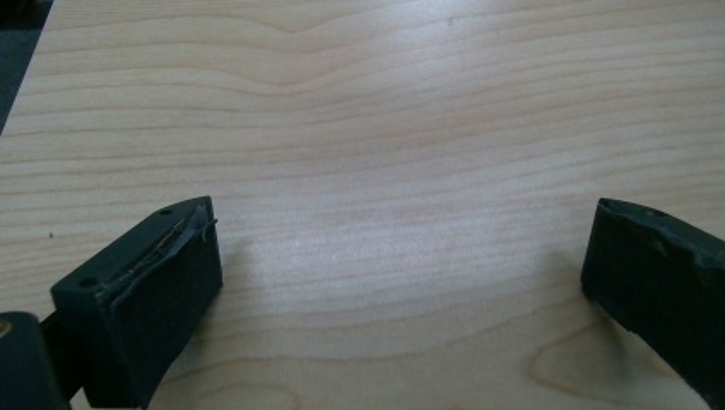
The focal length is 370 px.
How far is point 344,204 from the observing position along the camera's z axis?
0.352 feet

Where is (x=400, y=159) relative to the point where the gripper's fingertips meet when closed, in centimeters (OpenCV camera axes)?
(0.2, -2.0, 0.1)

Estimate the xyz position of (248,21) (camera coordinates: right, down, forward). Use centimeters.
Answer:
(-4.3, -7.0, 14.0)

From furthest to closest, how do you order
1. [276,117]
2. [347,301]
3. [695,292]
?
1. [276,117]
2. [347,301]
3. [695,292]

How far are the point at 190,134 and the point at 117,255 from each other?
6.6 centimetres

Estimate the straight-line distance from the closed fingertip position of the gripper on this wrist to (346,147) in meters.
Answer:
0.029

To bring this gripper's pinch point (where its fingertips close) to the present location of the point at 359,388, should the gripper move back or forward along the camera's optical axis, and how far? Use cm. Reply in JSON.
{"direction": "back", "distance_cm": 2.6}

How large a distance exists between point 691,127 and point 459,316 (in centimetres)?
9.8

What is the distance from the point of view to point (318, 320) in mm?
94

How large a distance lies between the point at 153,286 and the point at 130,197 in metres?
0.058

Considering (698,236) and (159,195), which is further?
(159,195)

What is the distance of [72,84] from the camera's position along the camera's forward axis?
5.05 inches

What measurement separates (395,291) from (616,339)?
5.5 cm

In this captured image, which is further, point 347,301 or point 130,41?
point 130,41

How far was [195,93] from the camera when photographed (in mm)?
126

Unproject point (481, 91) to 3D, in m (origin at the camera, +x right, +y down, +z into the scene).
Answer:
(0.041, -0.038, 0.125)

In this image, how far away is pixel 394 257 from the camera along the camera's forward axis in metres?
0.100

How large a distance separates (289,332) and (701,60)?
160 millimetres

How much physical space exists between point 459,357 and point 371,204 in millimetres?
46

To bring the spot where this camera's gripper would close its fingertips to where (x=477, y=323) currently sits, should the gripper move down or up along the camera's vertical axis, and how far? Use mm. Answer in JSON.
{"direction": "down", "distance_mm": 23}

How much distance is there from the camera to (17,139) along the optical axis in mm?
119

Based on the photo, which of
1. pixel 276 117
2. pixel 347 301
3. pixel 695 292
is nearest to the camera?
pixel 695 292

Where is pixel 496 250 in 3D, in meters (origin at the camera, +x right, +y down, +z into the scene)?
(0.037, 0.013, 0.101)

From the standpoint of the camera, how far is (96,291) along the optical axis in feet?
0.175

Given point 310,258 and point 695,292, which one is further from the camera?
point 310,258

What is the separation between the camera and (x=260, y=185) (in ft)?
0.362

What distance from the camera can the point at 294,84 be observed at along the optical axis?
127mm
